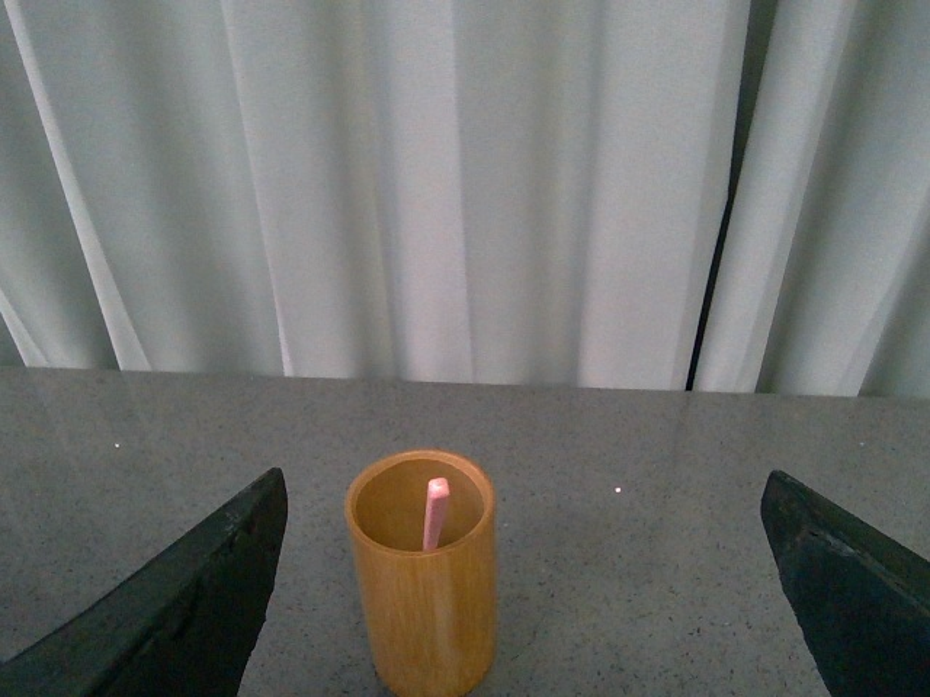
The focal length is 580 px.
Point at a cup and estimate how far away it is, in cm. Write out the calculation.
Position in the image: (427, 601)
Edges: (356, 573), (494, 573)
Apparent span = 494 - 356 = 138 px
Actual span ≈ 7.4 cm
Depth = focal length · actual span / apparent span = 580 · 7.4 / 138 = 31.1 cm
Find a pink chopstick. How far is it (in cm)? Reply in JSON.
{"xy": [438, 490], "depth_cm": 21.1}
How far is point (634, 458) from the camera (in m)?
0.533
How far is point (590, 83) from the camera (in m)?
0.490
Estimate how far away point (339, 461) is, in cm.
53.8
